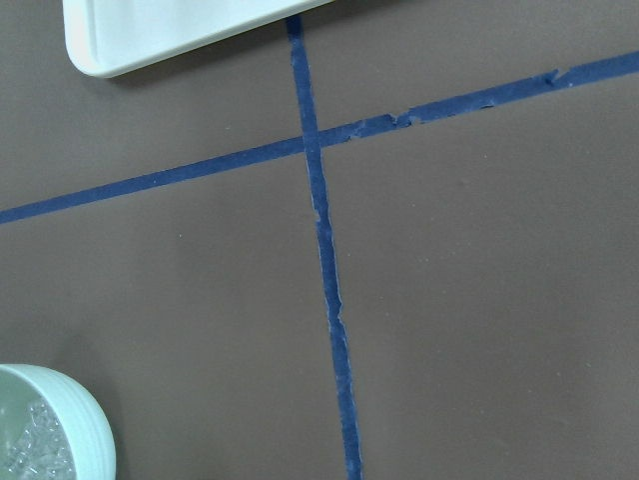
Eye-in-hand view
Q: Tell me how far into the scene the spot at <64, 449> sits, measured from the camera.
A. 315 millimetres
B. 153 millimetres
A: A
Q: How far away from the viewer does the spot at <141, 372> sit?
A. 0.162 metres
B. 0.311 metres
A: B
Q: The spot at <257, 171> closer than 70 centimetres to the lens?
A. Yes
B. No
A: A
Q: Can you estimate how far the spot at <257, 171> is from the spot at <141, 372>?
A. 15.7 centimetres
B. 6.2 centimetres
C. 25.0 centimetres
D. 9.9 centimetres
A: A
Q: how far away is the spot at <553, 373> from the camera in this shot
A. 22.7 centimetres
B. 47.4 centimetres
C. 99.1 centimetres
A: A
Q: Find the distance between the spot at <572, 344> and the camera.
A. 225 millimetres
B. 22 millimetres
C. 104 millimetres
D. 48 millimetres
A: A
